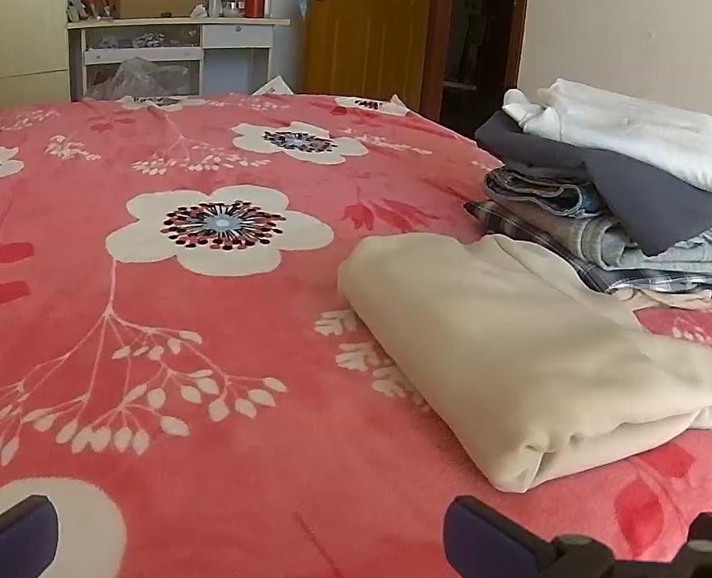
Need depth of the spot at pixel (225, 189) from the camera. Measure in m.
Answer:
0.735
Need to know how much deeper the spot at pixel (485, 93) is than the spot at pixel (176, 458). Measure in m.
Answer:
2.724
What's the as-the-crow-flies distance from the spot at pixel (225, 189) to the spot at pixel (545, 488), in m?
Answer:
0.552
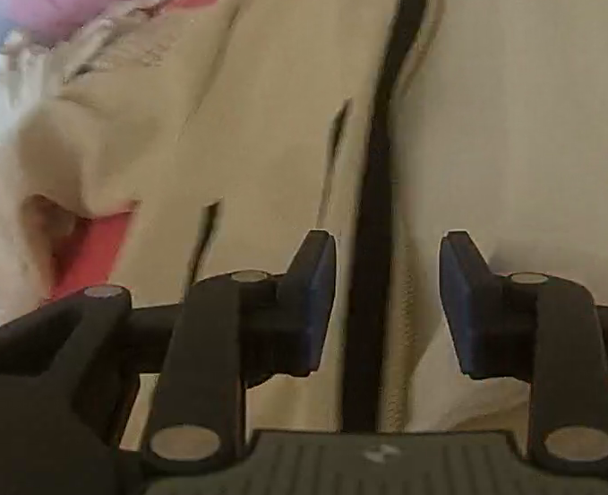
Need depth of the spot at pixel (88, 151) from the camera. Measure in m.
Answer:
0.509
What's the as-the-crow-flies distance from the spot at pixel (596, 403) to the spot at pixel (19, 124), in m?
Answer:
0.586
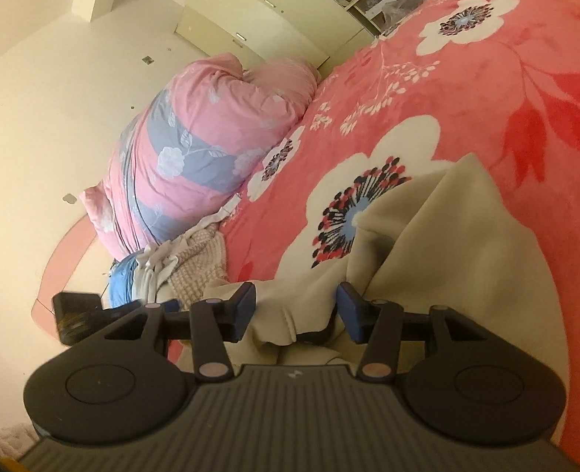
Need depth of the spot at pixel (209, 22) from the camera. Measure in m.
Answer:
1.660
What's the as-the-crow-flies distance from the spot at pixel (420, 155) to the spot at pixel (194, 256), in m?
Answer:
0.519
